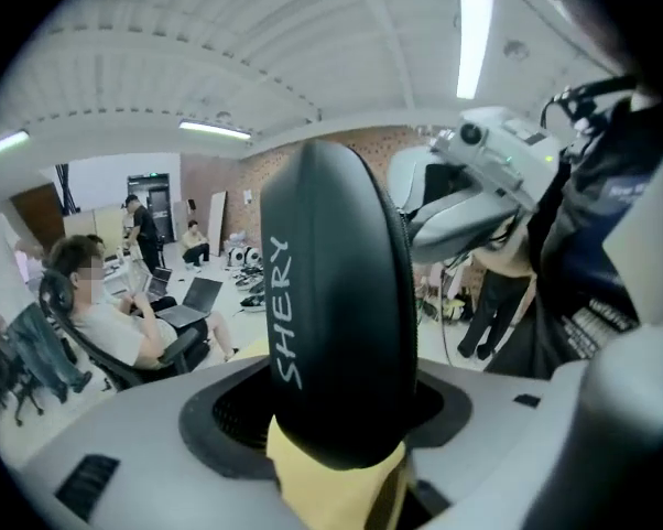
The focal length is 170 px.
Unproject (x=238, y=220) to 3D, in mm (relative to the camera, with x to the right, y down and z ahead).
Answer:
(-2412, -1165, 3930)

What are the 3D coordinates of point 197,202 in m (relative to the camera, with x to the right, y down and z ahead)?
(-4.729, -2.280, 4.774)

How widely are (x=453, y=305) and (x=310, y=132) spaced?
3.438 m

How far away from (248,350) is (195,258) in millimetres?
3692

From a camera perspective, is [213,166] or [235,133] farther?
[213,166]

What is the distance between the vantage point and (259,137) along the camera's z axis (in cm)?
304.8

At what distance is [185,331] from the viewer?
28.94 inches

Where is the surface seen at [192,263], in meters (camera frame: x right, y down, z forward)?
(-3.047, -0.049, 3.007)

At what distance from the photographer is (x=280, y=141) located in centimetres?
281.7

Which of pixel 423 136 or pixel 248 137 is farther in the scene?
pixel 248 137

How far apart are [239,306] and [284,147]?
3.034 meters

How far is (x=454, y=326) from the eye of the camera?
175.4 cm

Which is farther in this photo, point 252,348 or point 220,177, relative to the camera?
point 220,177

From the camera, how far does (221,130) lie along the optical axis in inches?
76.57

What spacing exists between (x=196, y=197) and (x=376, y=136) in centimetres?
614.0

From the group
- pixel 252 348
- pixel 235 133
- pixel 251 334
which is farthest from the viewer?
pixel 235 133

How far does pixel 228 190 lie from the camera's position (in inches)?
152.17

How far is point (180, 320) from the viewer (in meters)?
0.798

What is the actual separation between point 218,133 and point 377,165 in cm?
325.2

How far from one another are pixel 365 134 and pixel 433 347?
2956 mm

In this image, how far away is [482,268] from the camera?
1.782 m

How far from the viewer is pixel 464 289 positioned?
186.8 centimetres

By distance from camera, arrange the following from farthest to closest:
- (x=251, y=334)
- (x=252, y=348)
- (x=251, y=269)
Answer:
(x=251, y=269) → (x=251, y=334) → (x=252, y=348)
